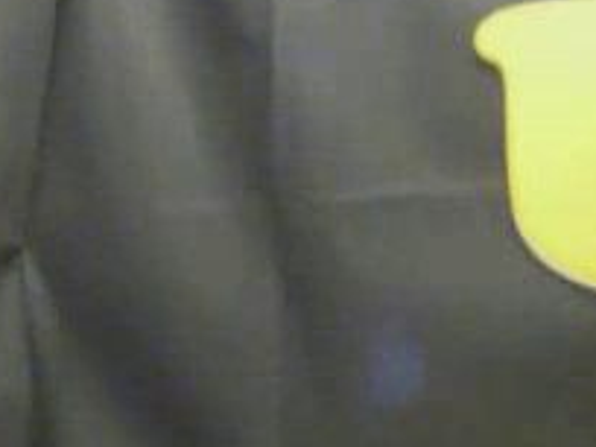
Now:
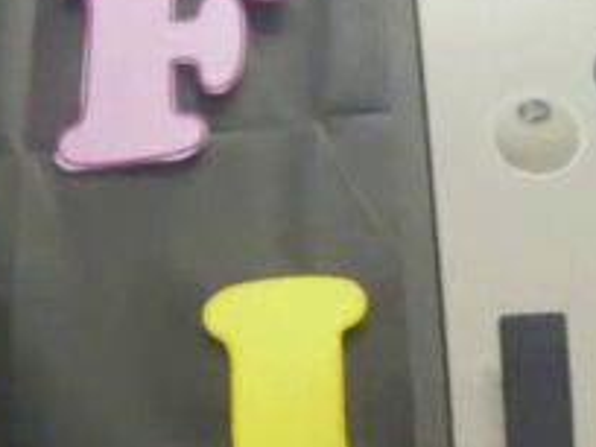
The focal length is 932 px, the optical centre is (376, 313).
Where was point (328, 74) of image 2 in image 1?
out of view
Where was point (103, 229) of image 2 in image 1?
out of view
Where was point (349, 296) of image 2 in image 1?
out of view
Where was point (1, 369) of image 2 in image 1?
[261, 108]
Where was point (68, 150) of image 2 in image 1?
out of view
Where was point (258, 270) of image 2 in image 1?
out of view
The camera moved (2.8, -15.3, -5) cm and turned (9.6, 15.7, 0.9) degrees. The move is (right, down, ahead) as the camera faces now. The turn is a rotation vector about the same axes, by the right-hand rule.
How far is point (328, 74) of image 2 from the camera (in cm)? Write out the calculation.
Same point in image 1: out of view, so can't triangulate
Depth ≈ 104.6 cm
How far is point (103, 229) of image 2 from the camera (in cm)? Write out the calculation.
Same point in image 1: out of view, so can't triangulate
Depth ≈ 101.0 cm
